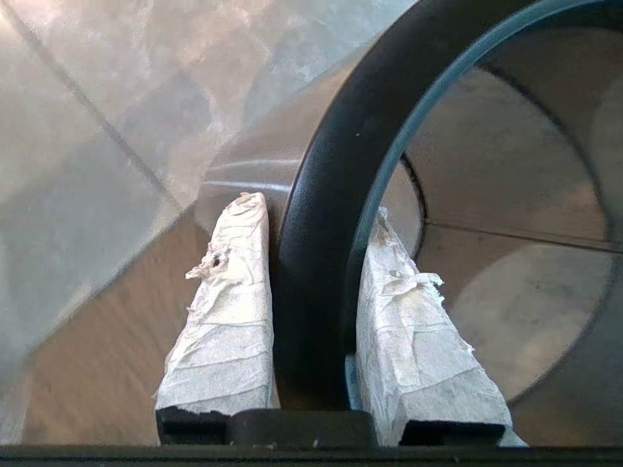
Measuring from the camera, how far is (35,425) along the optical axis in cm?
46.7

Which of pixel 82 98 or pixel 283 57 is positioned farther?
pixel 283 57

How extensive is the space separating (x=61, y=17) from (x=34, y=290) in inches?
13.28

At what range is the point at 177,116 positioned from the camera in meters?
0.56

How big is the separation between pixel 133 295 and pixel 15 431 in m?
0.20

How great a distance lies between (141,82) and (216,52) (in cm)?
12.2

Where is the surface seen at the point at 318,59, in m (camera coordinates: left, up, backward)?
(-0.010, 0.283, -0.688)

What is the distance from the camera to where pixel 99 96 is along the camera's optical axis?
511 millimetres

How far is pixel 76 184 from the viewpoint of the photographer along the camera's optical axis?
19.51 inches

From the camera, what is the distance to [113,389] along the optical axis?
51.4 cm

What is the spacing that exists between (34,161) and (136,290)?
0.20 m

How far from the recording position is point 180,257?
1.847ft

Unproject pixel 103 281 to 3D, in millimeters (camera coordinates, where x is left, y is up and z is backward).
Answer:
(265, -61, -510)

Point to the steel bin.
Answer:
[335,215]

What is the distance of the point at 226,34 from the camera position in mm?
605

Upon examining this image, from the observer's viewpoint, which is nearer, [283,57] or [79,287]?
[79,287]

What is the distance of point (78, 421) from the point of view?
492 mm
